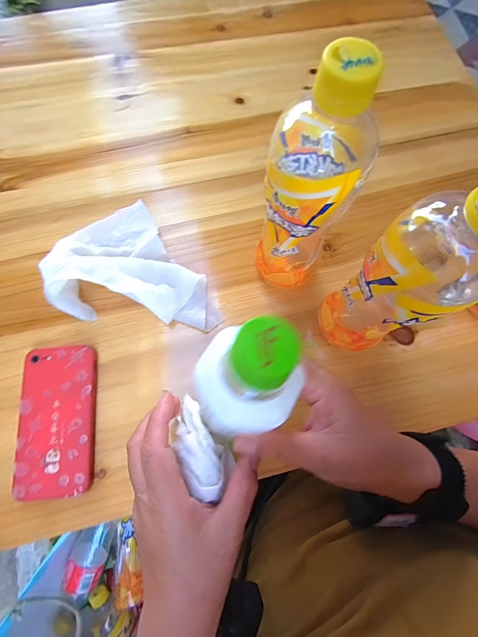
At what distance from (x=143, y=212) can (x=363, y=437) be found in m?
0.33

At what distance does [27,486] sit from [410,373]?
0.39m

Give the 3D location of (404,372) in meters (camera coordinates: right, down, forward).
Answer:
(0.173, 0.057, 0.327)

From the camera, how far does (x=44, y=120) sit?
40.5 cm

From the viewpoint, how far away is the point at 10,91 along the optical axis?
16.22 inches

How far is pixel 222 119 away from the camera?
1.358 feet

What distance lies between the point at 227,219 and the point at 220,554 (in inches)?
12.51

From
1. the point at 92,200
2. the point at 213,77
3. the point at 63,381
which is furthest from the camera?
the point at 213,77

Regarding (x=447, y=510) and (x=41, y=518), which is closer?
(x=447, y=510)

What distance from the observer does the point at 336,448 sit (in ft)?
0.67

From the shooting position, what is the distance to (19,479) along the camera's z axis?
0.28 m

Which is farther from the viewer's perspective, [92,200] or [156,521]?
[92,200]

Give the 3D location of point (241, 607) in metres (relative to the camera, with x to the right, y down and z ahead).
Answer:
(0.002, 0.212, 0.229)

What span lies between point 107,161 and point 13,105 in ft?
0.49

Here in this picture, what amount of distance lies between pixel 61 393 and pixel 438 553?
0.34 meters

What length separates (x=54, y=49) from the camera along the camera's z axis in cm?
44.6

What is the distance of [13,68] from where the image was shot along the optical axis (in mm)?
430

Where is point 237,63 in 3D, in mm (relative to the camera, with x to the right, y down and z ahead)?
(-2, -357, 437)

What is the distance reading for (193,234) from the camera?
369 mm

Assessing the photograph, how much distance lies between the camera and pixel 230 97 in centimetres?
42.3

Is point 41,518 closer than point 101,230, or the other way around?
point 41,518

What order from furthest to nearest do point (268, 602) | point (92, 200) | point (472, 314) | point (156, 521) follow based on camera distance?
point (92, 200), point (472, 314), point (268, 602), point (156, 521)

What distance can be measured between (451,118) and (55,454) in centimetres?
62.0
